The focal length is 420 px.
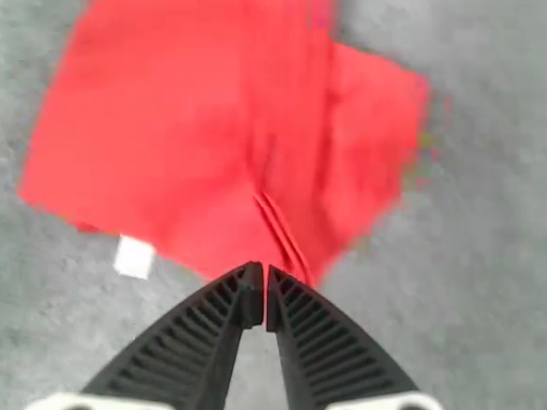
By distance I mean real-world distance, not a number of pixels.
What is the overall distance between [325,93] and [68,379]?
214 mm

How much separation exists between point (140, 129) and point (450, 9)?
17.6cm

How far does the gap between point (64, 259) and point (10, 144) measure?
0.222ft

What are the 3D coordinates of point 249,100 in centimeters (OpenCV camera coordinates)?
(-1.2, -5.3, 21.3)

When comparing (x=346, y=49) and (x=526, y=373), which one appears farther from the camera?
(x=526, y=373)

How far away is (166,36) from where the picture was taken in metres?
0.21

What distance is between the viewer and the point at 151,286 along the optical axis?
0.24 meters

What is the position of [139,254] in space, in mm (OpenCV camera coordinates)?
(-74, 28, 236)

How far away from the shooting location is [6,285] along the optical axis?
0.780 ft

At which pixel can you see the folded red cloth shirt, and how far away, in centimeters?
[219,132], 21.4 centimeters

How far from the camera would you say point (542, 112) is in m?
0.23

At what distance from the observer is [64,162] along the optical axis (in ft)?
0.71

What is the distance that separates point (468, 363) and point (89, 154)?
0.24 meters

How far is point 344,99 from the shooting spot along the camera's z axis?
0.21 meters

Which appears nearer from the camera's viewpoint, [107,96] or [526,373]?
[107,96]

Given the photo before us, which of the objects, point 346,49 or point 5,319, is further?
point 5,319

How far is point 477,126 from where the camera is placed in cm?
22.8

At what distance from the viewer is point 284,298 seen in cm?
11.7
